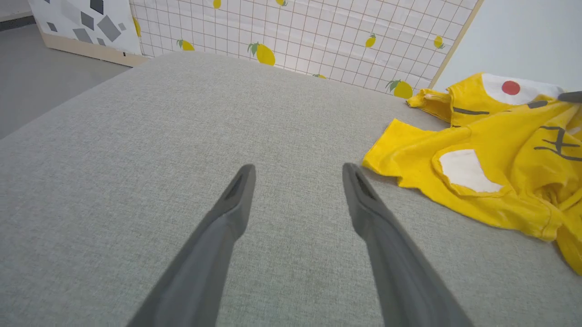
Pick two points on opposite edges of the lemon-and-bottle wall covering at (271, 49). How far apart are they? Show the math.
Actual size: about 124.3 cm
Endpoints: (141, 49), (450, 49)
Size in the image = 450 - 141 = 309 px
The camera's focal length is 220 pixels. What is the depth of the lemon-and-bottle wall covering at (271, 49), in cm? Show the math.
Distance from the camera = focal length * actual size / size in the image = 220 * 124.3 / 309 = 88.5 cm
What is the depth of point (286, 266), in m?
0.155
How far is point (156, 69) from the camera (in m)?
0.344
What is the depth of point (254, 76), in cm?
36.7
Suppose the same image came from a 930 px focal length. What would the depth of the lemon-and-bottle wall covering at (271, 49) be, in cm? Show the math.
Distance from the camera = focal length * actual size / size in the image = 930 * 124.3 / 309 = 374.1 cm
